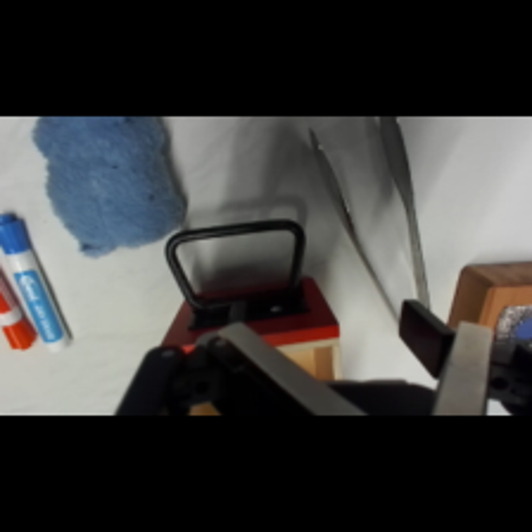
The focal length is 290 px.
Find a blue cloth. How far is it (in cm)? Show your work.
Location: (112, 186)
Edges: (48, 192), (165, 162)
Apparent size = √((165 − 48)² + (192 − 162)²) = 121 px
Real size ≈ 7.4 cm
Distance from the camera = focal length × real size ÷ apparent size = 290 × 7.4 ÷ 121 = 17.7 cm
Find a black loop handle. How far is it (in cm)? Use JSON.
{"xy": [222, 231], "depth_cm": 20.5}
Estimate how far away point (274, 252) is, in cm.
25.1
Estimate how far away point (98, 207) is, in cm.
17.7
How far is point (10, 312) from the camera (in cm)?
24.9
